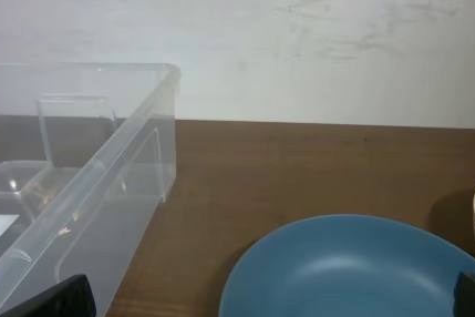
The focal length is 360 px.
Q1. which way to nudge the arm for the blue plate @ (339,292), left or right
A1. right

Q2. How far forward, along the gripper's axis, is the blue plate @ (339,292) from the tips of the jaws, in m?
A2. 0.160 m

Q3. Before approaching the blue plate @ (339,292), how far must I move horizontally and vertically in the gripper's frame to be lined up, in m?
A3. 0.061 m right, then 0.154 m down

